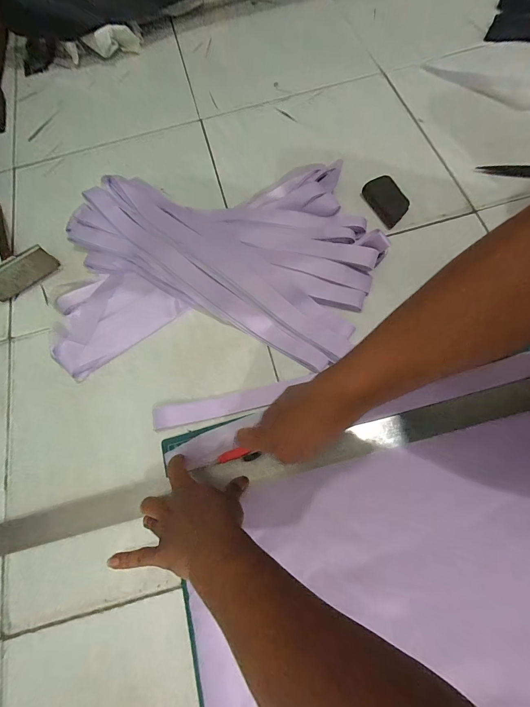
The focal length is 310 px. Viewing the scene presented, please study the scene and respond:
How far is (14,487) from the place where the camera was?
41.1cm

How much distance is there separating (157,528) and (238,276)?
34.0cm

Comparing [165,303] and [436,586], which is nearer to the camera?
[436,586]

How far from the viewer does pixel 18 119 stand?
2.151 feet

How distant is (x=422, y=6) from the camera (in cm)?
71.7

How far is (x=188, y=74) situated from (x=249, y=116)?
16.5 cm

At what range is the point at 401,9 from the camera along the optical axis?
2.356 ft

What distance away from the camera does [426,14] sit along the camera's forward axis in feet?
2.399

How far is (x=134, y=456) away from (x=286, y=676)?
31.1 cm

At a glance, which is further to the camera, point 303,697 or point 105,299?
point 105,299

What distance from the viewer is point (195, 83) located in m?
0.638

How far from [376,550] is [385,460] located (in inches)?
3.96

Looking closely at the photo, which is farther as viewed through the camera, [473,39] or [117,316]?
[473,39]

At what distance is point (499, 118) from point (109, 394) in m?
0.850

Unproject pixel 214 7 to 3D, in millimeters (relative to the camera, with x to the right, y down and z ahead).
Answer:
(-124, -845, 752)

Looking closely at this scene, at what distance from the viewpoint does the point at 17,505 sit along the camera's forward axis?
400 millimetres

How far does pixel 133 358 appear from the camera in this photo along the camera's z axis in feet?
1.526

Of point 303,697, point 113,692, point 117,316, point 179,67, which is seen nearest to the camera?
point 303,697

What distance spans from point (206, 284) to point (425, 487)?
1.324 feet

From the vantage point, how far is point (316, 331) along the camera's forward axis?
44.5 centimetres

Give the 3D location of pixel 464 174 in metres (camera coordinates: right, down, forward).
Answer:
(0.352, -0.315, 0.543)

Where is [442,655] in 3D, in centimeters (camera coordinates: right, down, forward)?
(18.0, 30.7, 31.4)

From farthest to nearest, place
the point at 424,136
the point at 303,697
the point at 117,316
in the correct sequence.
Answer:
the point at 424,136, the point at 117,316, the point at 303,697
